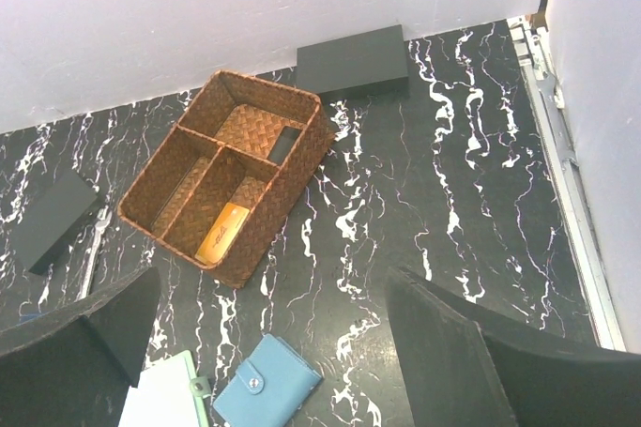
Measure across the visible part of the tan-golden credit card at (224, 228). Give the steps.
True size ≈ 9.2 cm
Endpoints: (205, 263), (238, 205)
Size in pixels = √((238 - 205)² + (263 - 205)²) = 67 px
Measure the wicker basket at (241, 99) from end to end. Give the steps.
True size ≈ 26.8 cm
Endpoints: (176, 253), (279, 84)
Size in pixels = √((279 - 176)² + (253 - 84)²) = 198 px
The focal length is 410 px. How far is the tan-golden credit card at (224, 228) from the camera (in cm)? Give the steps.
Depth = focal length × true size / size in pixels = 410 × 9.2 / 67 = 56.3 cm
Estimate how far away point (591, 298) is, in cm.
40.4
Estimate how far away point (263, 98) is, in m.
0.608
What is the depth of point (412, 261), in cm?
47.6
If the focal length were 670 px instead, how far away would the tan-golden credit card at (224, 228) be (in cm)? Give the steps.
Depth = focal length × true size / size in pixels = 670 × 9.2 / 67 = 92.0 cm
